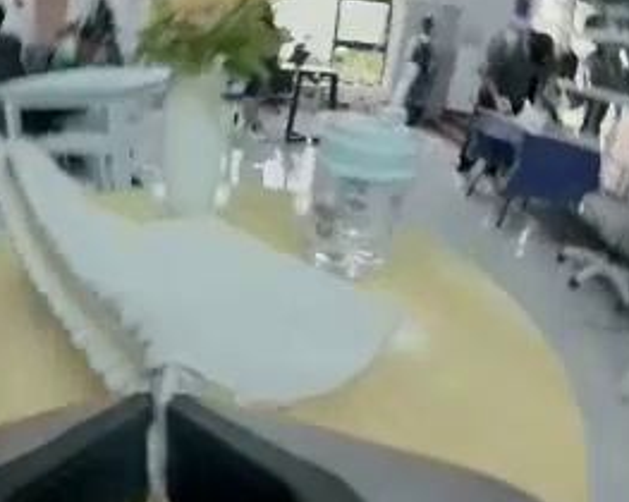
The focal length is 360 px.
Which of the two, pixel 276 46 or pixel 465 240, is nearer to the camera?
pixel 276 46

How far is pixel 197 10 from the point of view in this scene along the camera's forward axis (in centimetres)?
27.0

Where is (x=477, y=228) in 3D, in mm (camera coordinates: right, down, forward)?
(1129, -142, 2604)

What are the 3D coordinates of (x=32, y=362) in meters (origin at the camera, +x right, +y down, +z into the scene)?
(-0.194, 0.088, 0.200)

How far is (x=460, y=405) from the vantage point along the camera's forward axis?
273 millimetres

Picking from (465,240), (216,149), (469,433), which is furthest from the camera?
(465,240)

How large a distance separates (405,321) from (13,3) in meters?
3.78

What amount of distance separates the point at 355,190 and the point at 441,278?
0.16 meters

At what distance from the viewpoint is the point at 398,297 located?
36.6cm

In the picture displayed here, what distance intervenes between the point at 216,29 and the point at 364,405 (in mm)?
333

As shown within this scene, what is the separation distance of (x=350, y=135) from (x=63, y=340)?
299 mm

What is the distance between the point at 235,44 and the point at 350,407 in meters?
0.33

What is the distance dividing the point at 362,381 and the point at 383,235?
5.89 inches

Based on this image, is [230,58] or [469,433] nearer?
[469,433]

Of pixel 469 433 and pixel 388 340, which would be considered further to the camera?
pixel 388 340

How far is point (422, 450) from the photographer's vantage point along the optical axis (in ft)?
0.77

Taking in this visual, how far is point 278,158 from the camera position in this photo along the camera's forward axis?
3273 millimetres

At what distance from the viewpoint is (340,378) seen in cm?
24.6

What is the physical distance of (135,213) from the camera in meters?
0.43

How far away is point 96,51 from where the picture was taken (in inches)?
78.53

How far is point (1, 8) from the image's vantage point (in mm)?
1792

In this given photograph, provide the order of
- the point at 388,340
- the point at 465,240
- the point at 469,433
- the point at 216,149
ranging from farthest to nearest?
the point at 465,240 → the point at 216,149 → the point at 388,340 → the point at 469,433

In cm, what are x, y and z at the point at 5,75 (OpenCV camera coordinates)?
(-227.0, -139.5, 186.8)
